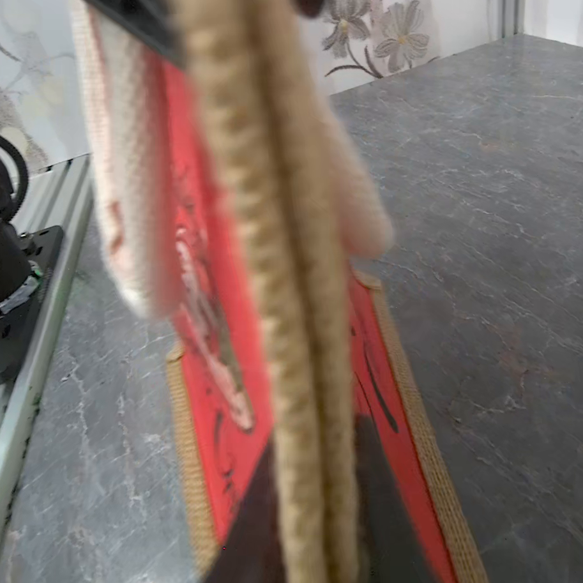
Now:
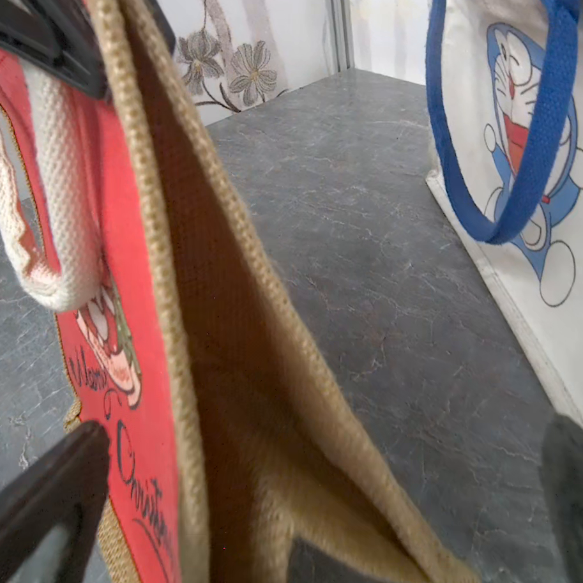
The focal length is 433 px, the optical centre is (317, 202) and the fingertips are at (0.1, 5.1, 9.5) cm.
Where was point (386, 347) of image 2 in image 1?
[528, 384]
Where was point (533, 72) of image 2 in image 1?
out of view
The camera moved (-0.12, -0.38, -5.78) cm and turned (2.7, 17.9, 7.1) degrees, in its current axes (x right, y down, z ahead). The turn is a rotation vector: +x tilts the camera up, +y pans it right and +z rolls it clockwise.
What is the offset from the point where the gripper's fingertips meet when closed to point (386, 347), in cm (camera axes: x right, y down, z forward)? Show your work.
Match in image 1: (528, 384)
Lens distortion: small
Without the rotation = (528, 384) rotated by (-2.7, -17.9, -7.1) degrees = (401, 371)
Parallax in y = 371 - 347 = 24 px
Pixels from centre = 371 - 202 = 169 px
Depth = (focal length * move down - pixels from centre * move ahead) / parallax = (433 * (-0.38) - 169 * (-5.78)) / 24 = (-164.54 - (-976.82)) / 24 = 812.28 / 24 = 33.8 cm
Right of the camera ~ 5.4 cm
Down from the camera ~ 10.6 cm
From the fingertips = (right, down, depth) - fingertips = (5.4, 10.6, 33.8) - (0.1, 5.1, 9.5) = (5.3, 5.5, 24.3) cm
Would closing now pinch that exact spot? no
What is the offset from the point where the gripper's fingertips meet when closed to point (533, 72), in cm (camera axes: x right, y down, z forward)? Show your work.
Match in image 1: out of view, so can't triangulate
Depth by eye ~ 23.9 cm
Right of the camera ~ 11.9 cm
Down from the camera ~ -6.7 cm
From the fingertips = (right, down, depth) - fingertips = (11.9, -6.7, 23.9) - (0.1, 5.1, 9.5) = (11.8, -11.8, 14.4) cm
Would closing now pinch that exact spot? no
